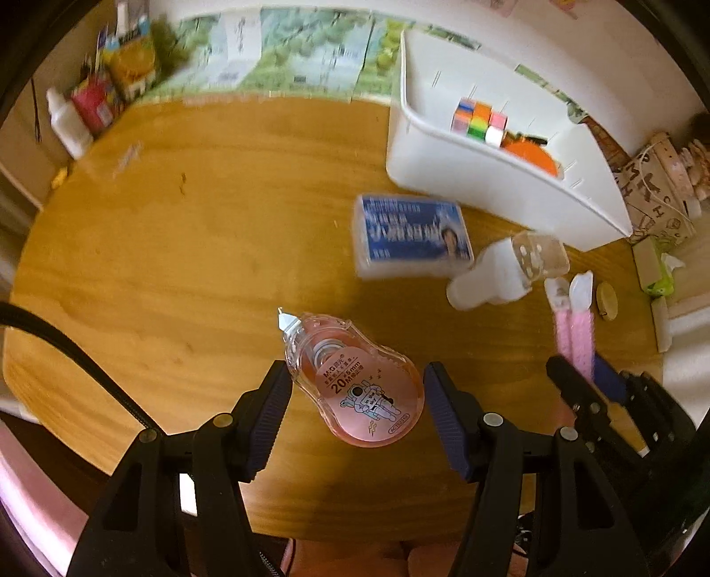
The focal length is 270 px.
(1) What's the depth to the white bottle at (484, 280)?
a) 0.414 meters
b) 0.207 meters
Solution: b) 0.207 meters
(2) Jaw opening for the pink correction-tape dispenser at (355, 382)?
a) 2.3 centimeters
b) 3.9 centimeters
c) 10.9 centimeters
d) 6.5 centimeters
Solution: b) 3.9 centimeters
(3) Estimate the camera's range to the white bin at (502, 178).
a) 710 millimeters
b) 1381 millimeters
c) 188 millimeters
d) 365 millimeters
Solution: c) 188 millimeters
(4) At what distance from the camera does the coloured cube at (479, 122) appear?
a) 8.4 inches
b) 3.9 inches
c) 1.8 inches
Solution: a) 8.4 inches
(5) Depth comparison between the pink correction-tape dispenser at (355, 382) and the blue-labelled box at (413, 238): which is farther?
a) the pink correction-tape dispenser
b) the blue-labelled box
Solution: b) the blue-labelled box
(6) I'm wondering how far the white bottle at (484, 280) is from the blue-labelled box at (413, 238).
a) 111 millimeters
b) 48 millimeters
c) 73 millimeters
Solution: c) 73 millimeters
